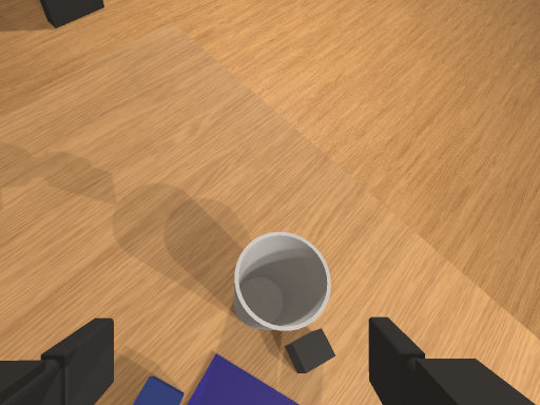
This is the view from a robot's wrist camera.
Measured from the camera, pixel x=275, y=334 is 35.0 centimeters away.
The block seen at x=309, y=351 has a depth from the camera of 32.1 centimeters.
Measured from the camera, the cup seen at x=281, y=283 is 35.7 centimeters away.
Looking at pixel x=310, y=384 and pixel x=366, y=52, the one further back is pixel x=366, y=52.
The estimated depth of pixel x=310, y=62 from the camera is 183.0 centimeters.
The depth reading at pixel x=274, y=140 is 44.8 centimeters.
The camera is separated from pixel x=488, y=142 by 185.6 centimeters.
